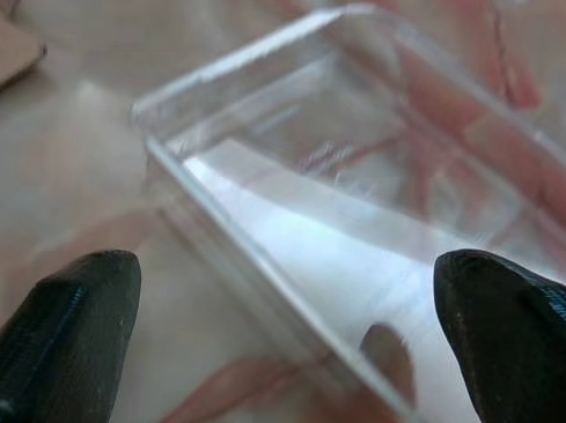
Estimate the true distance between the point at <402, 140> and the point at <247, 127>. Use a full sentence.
The 3D distance between the point at <402, 140> and the point at <247, 127> comes to 5.0 cm.

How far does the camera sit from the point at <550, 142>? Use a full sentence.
The distance between the camera and the point at <550, 142> comes out to 16.4 cm.

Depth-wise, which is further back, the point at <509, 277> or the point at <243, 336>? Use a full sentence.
Checking the point at <509, 277> against the point at <243, 336>, the farther from the camera turns out to be the point at <243, 336>.

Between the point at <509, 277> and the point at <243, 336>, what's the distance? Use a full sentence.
The actual distance between the point at <509, 277> and the point at <243, 336> is close to 5.8 cm.

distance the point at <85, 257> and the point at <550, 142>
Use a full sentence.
The real-world distance between the point at <85, 257> and the point at <550, 142> is approximately 15.2 cm.

